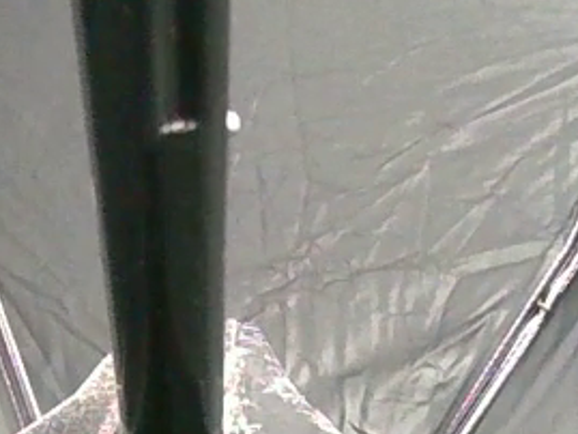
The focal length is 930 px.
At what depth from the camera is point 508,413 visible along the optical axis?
0.298 meters

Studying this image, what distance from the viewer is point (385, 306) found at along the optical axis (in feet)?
1.032

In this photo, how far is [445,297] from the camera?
317 mm

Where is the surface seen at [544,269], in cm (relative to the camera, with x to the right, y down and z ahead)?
(8.7, 1.8, 32.5)

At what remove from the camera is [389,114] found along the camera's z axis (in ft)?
1.201

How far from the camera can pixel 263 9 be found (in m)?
0.402

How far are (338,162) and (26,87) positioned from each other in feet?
0.417

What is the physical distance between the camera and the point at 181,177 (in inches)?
2.57

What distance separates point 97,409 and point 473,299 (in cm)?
23.2

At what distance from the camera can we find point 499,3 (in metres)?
0.403

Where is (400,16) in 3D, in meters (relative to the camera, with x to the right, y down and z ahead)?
(0.047, -0.085, 0.400)

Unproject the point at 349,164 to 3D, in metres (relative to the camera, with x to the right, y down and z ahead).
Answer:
(0.022, -0.020, 0.351)

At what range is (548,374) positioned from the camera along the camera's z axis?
0.308 m

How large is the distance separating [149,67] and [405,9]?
35.7 centimetres

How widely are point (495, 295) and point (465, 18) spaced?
136 mm

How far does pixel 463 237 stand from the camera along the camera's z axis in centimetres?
33.1
